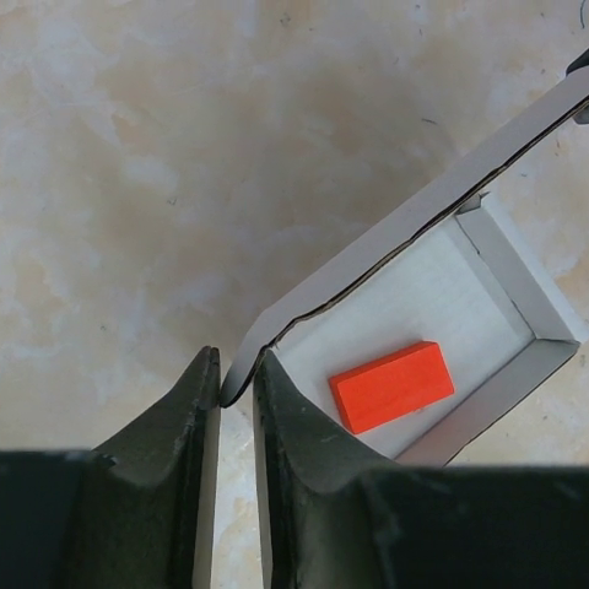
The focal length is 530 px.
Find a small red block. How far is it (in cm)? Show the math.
Location: (401, 381)
Edges: (338, 408), (445, 365)
Span in pixels = √((445 − 338)² + (408 − 365)²) = 115 px
Actual span ≈ 5.2 cm
Distance = focal length × actual span / span in pixels = 530 × 5.2 / 115 = 24.0 cm
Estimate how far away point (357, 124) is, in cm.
24.9
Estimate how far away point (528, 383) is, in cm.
23.7
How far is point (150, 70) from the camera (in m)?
0.238
